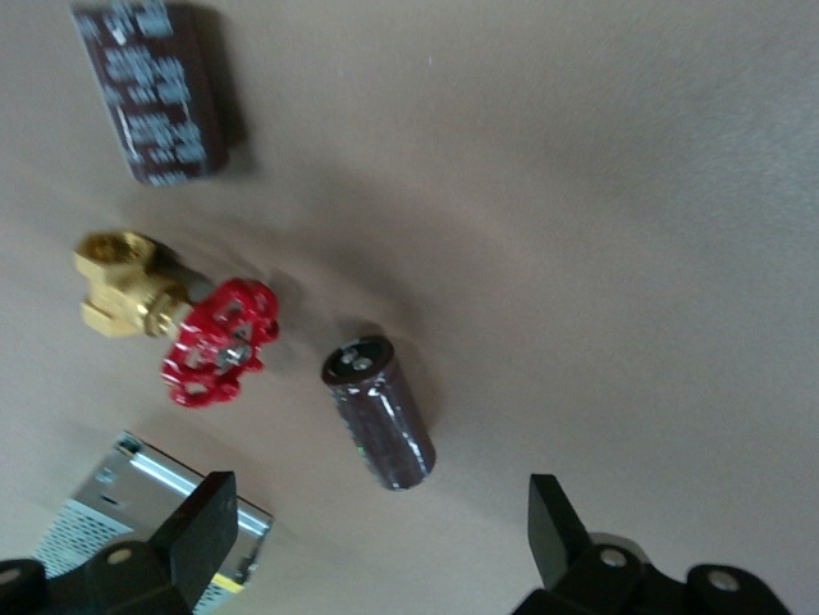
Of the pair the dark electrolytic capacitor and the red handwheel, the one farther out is the dark electrolytic capacitor.
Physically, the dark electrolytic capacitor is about 7 centimetres in length.
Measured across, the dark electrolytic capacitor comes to 3 centimetres.
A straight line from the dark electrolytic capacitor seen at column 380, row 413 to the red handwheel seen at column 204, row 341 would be 7 centimetres long.
